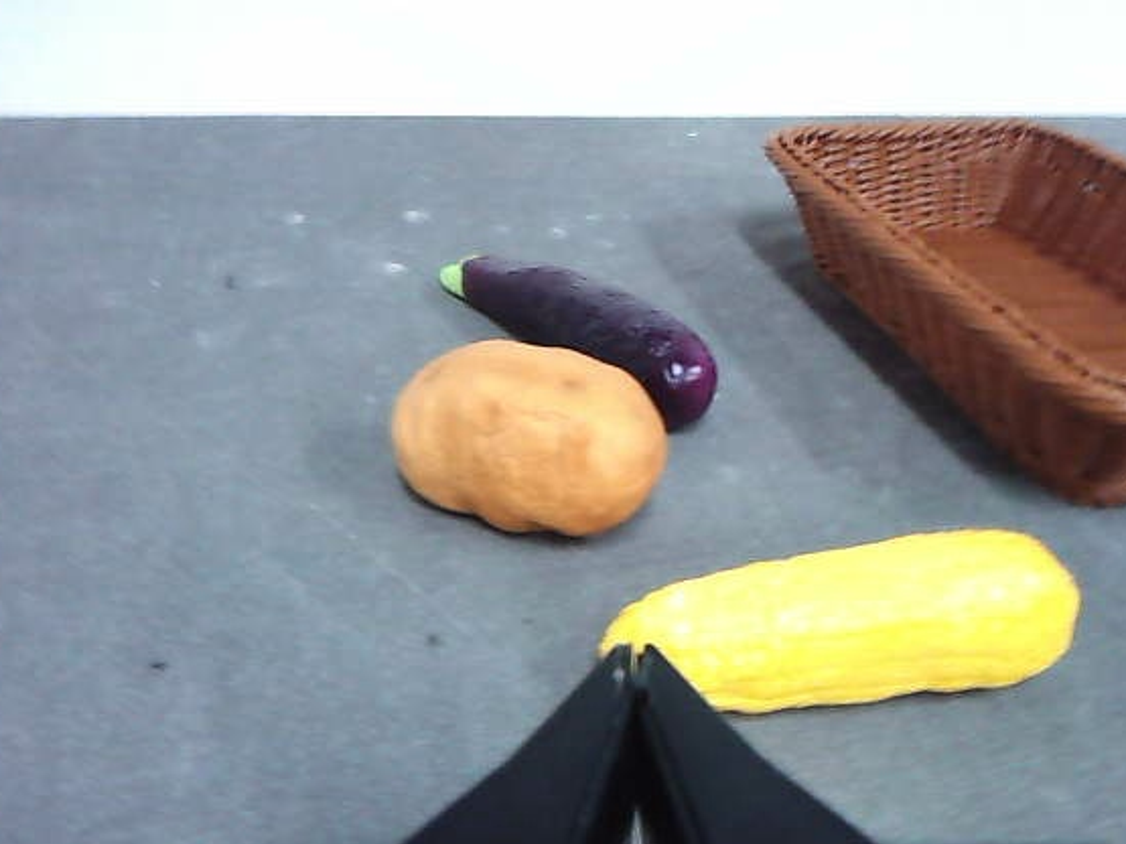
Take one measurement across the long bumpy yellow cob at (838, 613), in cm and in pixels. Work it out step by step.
True span ≈ 4.2 cm
Opposite edges: (831, 550), (849, 705)
Span in pixels = sqrt((849 - 831)^2 + (705 - 550)^2) = 156 px
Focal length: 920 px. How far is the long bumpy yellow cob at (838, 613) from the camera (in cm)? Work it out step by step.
Distance = focal length * true span / span in pixels = 920 * 4.2 / 156 = 24.8 cm
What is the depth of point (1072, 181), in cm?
52.0
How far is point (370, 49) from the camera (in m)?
0.65
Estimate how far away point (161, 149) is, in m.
0.59
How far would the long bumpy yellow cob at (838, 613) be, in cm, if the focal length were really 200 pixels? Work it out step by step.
Distance = focal length * true span / span in pixels = 200 * 4.2 / 156 = 5.4 cm
